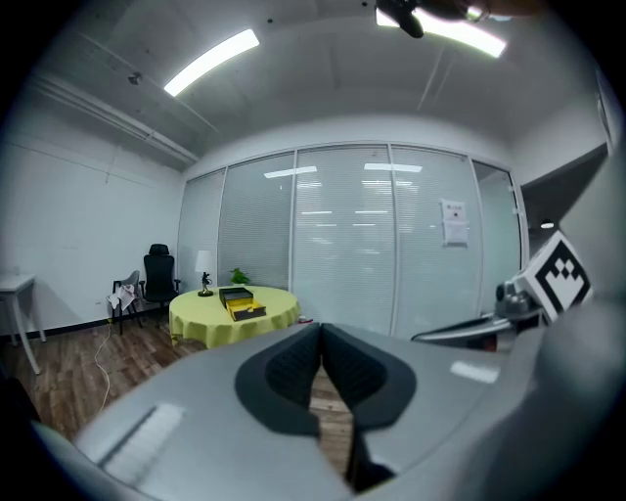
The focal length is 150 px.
- Can you tell if point x=322, y=261 is more than 0.7 m away from the camera?
= Yes
- Is distance camera to point x=328, y=285 smaller than 0.6 m?
= No
- I need to know which of point x=438, y=222 and point x=231, y=200 is farther from the camera.
= point x=231, y=200
- How far does point x=269, y=244 lie from the point of view of this shot in m? Leave out the unit.
= 1.63
- depth check: point x=384, y=227 beyond point x=240, y=189?
= No
- Roughly how far is point x=328, y=285 from point x=231, y=200 in the actual scene in m? Leave out the unit.
= 1.65
